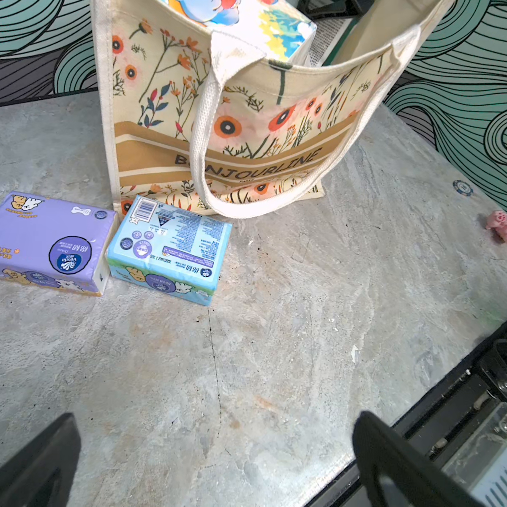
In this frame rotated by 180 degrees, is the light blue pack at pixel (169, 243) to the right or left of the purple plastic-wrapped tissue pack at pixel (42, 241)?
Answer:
Left.
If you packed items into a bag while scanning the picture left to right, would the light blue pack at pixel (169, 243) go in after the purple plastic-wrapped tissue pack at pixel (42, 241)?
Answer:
Yes.
